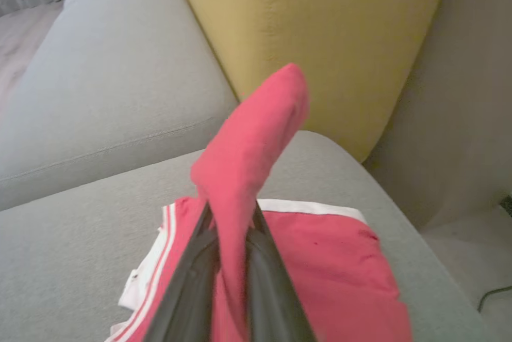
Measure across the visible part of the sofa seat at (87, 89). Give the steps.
Physical span ~ 50.7 cm
Opposite edges: (3, 116), (211, 52)
Span in the image = sqrt((211 - 3)**2 + (116 - 52)**2) = 218 px
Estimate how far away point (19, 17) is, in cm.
248.0
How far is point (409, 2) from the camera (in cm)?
35.4
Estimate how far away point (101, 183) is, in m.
0.37
